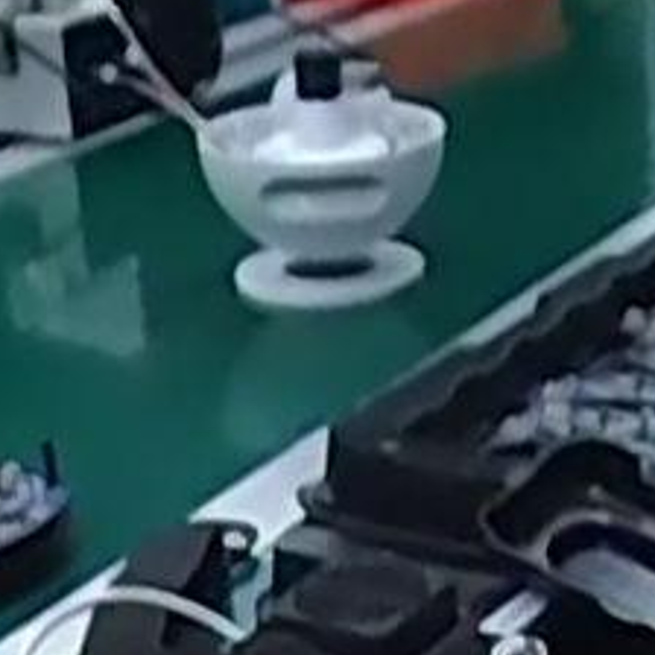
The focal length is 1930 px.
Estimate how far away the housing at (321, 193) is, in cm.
99.0
